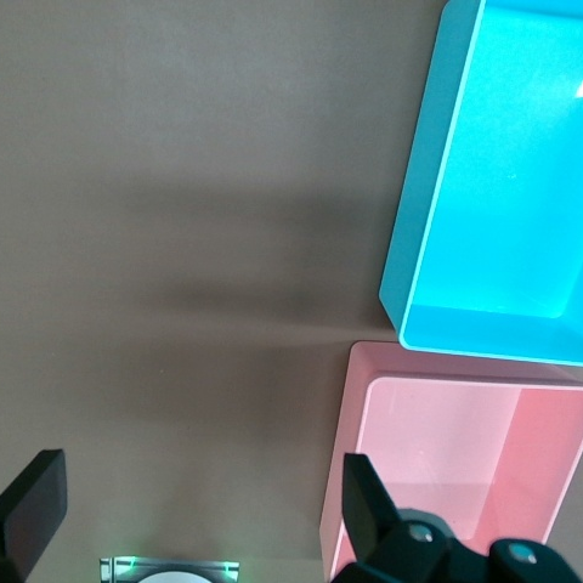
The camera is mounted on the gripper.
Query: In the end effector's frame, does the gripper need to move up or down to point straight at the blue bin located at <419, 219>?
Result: Up.
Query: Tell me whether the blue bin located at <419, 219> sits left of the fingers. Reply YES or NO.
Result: NO.
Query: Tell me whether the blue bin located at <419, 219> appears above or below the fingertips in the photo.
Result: Above.
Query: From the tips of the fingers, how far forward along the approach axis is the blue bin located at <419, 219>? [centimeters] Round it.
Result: 27 centimeters.
